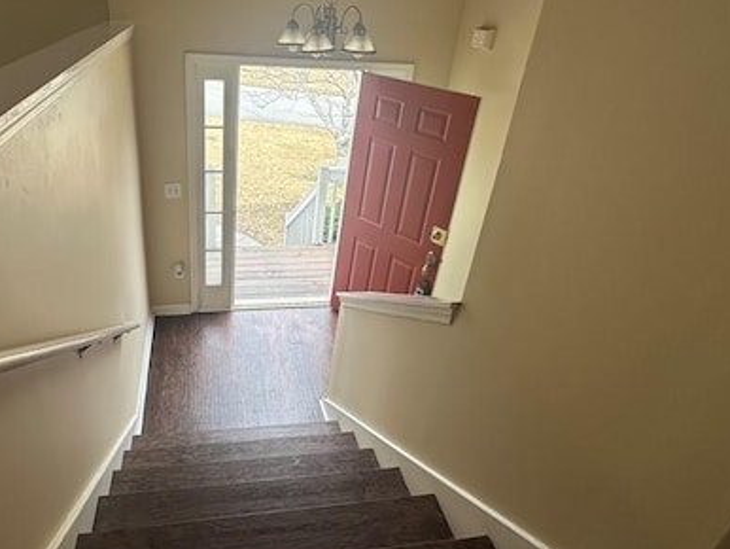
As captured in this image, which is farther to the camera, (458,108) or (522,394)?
(458,108)

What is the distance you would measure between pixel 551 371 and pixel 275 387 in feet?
8.18

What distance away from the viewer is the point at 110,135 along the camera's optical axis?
2.12 meters

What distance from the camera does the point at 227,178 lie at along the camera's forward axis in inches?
136

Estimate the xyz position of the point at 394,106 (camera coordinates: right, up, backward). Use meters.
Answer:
(0.17, 1.13, -3.27)

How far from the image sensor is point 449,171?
10.3 ft

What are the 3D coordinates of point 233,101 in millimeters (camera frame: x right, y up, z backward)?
(-900, 1176, -3144)

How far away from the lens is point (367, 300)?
2514mm

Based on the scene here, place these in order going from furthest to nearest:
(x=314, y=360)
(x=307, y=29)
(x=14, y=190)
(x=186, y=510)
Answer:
(x=314, y=360)
(x=307, y=29)
(x=186, y=510)
(x=14, y=190)

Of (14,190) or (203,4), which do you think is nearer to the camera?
(14,190)

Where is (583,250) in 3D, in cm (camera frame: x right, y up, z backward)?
(50, 6, -126)

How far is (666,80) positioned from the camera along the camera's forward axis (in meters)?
1.03

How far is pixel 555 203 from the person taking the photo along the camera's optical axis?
137cm

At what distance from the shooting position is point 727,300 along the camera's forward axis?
939 mm

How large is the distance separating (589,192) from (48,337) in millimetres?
1463

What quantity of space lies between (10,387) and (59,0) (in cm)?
299

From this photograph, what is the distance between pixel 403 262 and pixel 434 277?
27cm

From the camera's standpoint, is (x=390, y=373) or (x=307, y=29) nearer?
(x=390, y=373)

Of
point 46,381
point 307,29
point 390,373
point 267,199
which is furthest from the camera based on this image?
point 267,199

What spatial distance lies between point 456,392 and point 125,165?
6.81 ft

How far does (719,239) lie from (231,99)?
2880 millimetres

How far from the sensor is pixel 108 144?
2.09 metres

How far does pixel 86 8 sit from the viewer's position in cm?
291
